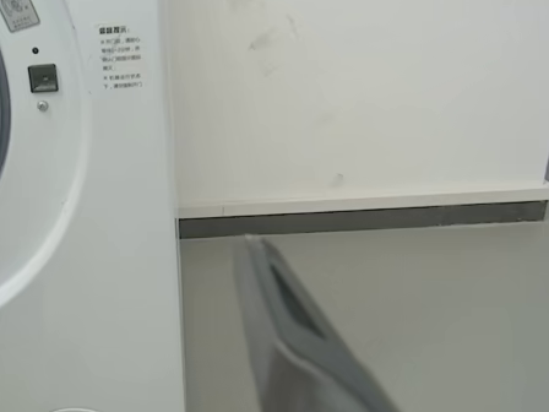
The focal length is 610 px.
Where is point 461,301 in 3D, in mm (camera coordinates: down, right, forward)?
(146, 278, 1043)

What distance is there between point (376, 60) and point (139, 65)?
71.5cm

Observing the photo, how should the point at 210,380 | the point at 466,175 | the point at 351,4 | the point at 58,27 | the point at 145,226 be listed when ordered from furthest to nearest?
the point at 466,175
the point at 351,4
the point at 210,380
the point at 145,226
the point at 58,27

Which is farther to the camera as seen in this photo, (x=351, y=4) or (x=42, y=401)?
(x=351, y=4)

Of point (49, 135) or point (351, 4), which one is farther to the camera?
point (351, 4)

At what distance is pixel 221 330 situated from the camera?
0.946 m

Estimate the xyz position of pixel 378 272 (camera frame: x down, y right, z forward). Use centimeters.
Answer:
(11.1, 16.6, 110.6)

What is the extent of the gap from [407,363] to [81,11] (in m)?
0.678

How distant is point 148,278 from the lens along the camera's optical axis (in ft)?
1.727

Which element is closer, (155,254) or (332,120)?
(155,254)

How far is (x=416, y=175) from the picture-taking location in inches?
47.17

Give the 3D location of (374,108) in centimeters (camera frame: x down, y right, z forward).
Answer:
(-16.9, 16.3, 113.0)

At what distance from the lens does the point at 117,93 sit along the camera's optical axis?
1.465 feet

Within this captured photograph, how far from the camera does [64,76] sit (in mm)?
452

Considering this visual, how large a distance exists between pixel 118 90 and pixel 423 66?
2.515ft

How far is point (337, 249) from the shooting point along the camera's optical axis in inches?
46.03

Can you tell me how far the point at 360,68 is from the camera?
1094 mm

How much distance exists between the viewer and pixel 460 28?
1.093m

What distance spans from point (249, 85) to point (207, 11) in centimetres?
14.4

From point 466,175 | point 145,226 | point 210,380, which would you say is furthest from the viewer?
point 466,175

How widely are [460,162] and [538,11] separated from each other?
26.6cm

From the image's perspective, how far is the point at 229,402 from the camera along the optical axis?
0.810 metres

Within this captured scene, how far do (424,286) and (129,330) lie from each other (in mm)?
641
